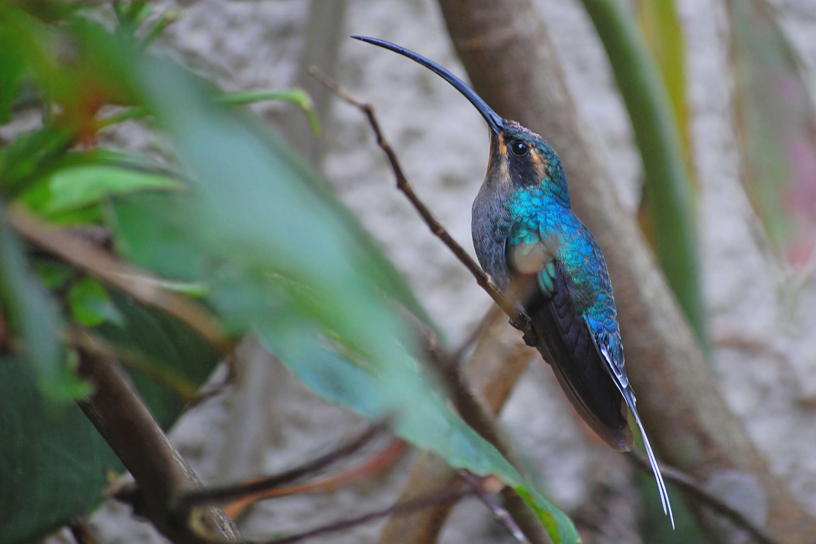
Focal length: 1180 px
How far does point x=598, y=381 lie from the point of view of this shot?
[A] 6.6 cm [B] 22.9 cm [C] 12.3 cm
[B] 22.9 cm
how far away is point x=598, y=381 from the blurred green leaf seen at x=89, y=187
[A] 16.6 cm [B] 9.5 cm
[A] 16.6 cm
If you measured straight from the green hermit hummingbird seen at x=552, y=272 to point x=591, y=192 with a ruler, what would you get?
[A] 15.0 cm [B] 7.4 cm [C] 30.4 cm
[A] 15.0 cm
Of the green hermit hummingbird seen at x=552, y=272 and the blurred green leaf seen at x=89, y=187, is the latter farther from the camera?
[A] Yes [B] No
[A] Yes
